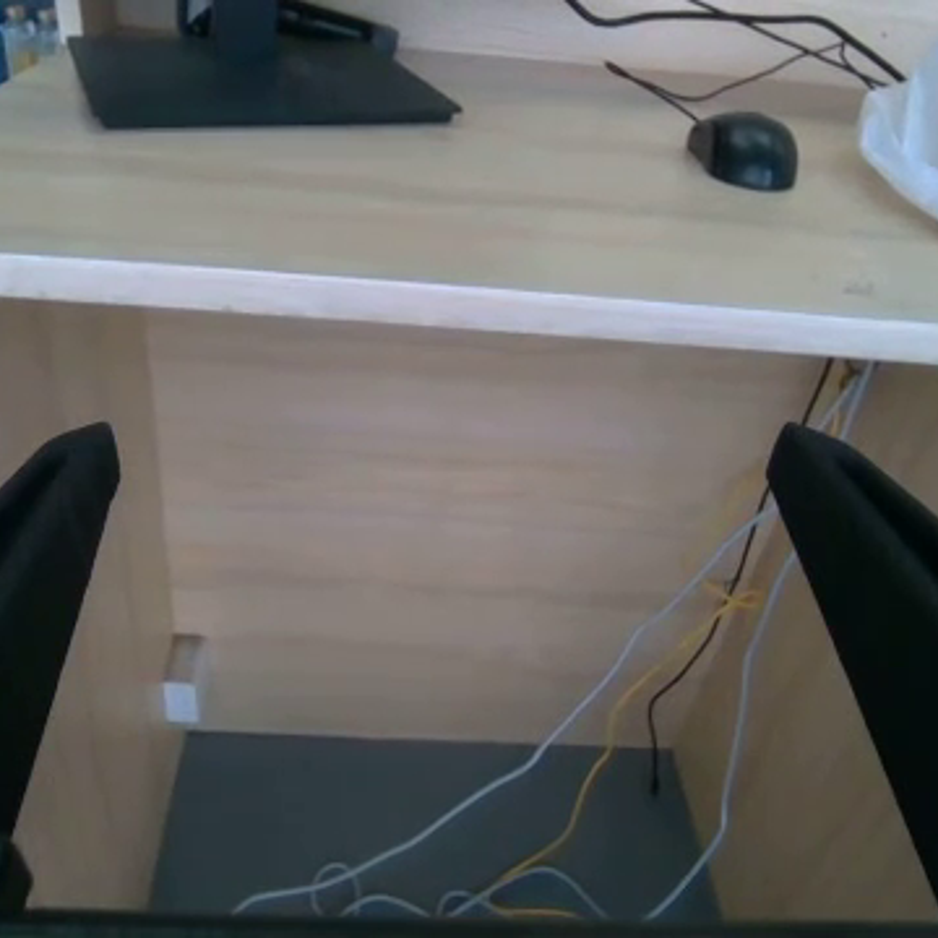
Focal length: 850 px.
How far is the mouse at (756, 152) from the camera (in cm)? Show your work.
True size ~ 5.8 cm
Edge pixels: (691, 152), (795, 152)
Size in pixels = 795 - 691 = 104 px
Distance = focal length * true size / size in pixels = 850 * 5.8 / 104 = 47.4 cm
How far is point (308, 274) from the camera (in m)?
0.33
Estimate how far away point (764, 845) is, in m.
1.03
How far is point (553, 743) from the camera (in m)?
1.27
